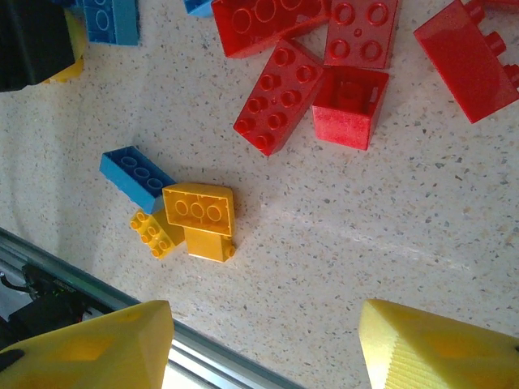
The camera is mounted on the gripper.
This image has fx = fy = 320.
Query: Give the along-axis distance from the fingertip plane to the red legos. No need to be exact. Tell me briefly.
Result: 0.12 m in the pointing direction.
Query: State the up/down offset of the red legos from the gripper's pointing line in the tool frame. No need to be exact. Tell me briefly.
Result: Should be 0.04 m up.
